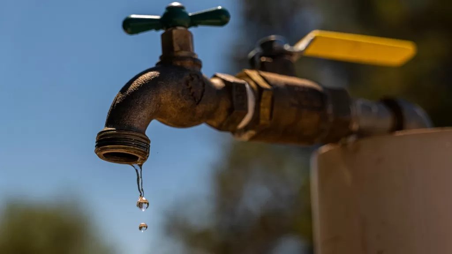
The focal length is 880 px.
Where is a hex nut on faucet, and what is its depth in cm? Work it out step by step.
Pixel: (177, 42)
Edge pixels: (161, 38), (192, 47)
Size in the image = √((192 - 161)² + (47 - 38)²) = 32 px
Physical size ≈ 1.8 cm
Depth = focal length · physical size / size in the image = 880 · 1.8 / 32 = 49.5 cm
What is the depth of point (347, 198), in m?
0.50
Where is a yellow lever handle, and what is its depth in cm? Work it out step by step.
Pixel: (355, 48)
Edge pixels: (296, 43), (415, 54)
Size in the image = √((415 - 296)² + (54 - 43)²) = 120 px
Physical size ≈ 7.8 cm
Depth = focal length · physical size / size in the image = 880 · 7.8 / 120 = 57.2 cm
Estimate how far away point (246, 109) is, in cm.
48.3
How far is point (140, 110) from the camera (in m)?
0.43
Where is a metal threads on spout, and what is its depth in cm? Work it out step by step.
Pixel: (122, 147)
Edge pixels: (96, 143), (148, 149)
Size in the image = √((148 - 96)² + (149 - 143)²) = 52 px
Physical size ≈ 2.5 cm
Depth = focal length · physical size / size in the image = 880 · 2.5 / 52 = 42.3 cm
